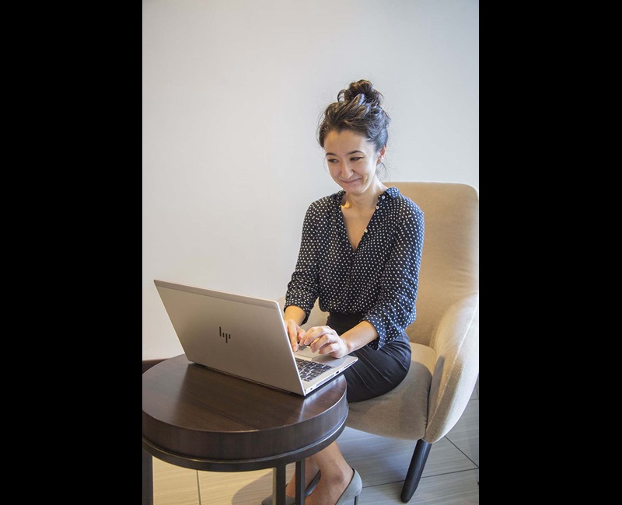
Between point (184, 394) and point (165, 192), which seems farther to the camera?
point (165, 192)

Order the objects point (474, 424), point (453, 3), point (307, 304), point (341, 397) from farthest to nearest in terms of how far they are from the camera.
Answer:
1. point (453, 3)
2. point (474, 424)
3. point (307, 304)
4. point (341, 397)

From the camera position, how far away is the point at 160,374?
3.74 ft

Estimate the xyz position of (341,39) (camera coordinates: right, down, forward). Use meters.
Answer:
(0.14, -0.97, 2.24)

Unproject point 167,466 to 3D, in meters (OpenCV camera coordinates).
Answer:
(-0.49, 0.74, 1.69)

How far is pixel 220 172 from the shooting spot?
2160 mm

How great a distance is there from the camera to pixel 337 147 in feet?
4.46

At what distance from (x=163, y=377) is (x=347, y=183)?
714 millimetres

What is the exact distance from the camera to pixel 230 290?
2279mm

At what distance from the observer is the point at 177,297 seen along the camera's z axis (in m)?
1.04

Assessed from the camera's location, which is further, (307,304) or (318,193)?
(318,193)

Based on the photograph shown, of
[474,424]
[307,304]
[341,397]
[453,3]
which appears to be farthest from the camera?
[453,3]

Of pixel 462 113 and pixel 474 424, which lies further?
pixel 462 113

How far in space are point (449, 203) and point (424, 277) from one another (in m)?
0.28

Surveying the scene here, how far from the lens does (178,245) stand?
215cm

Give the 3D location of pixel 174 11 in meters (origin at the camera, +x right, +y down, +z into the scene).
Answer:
(-0.56, -0.99, 2.00)

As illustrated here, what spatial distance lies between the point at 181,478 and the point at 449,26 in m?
2.29

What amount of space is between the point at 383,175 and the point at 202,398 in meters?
1.70

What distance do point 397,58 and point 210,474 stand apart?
196 centimetres

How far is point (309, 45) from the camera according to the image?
220 centimetres

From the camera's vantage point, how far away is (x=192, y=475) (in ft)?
5.38

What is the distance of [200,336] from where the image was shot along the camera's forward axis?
1079 millimetres

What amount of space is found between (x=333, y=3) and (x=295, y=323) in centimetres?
159
